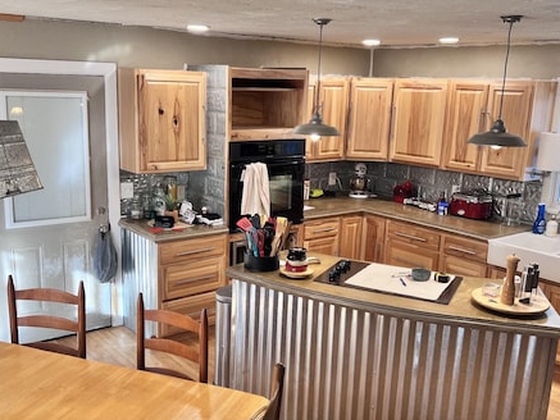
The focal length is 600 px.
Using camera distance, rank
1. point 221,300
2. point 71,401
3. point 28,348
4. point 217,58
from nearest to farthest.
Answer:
point 71,401
point 28,348
point 221,300
point 217,58

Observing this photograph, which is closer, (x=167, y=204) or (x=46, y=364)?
(x=46, y=364)

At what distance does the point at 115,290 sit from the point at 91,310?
0.26 m

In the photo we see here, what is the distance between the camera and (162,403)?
7.73 feet

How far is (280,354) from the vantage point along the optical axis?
339 cm

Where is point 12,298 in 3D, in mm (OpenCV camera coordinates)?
(-1357, 452, 2995)

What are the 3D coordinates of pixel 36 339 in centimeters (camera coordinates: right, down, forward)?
(-187, 100, 454)

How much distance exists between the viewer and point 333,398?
3.29m

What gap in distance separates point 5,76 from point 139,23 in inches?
39.2

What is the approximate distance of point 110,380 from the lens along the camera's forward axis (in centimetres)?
253

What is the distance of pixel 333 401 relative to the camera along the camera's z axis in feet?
10.8

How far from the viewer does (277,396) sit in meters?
1.95

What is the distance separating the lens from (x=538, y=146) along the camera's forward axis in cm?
480

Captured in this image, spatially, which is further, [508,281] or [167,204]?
[167,204]

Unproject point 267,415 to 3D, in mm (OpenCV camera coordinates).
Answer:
(-41, 654, 1873)

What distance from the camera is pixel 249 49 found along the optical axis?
5317 millimetres

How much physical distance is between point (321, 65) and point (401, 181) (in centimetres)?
143

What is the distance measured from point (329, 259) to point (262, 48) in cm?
244

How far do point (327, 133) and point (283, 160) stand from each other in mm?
868

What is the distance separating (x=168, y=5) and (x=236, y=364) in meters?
2.05

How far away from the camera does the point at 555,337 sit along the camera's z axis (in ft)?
9.15

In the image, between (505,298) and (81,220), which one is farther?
(81,220)

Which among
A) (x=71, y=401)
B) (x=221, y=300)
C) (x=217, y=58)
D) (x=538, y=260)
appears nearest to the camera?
(x=71, y=401)
